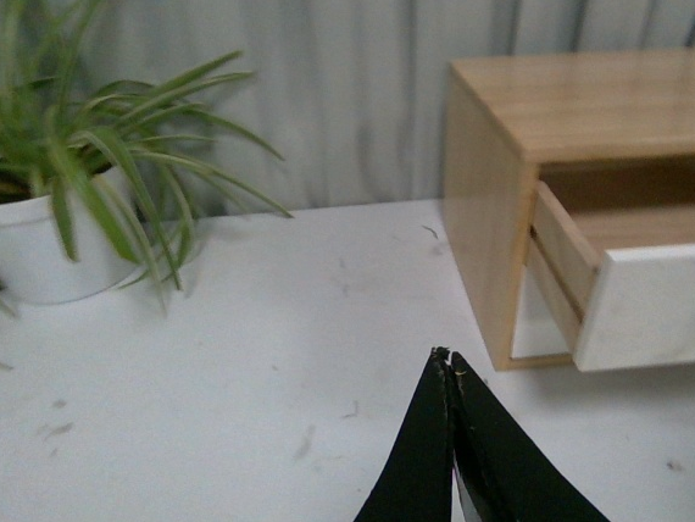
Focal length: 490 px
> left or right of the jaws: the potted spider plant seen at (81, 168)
left
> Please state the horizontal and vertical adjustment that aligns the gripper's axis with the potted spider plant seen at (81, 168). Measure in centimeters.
28 centimeters left, then 8 centimeters down
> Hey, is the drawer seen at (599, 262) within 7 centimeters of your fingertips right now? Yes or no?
no
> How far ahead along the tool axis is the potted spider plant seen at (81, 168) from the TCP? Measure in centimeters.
~32 centimeters
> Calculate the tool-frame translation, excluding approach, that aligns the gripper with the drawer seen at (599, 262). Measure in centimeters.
10 centimeters right, then 6 centimeters down
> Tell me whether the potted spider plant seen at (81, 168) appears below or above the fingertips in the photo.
above
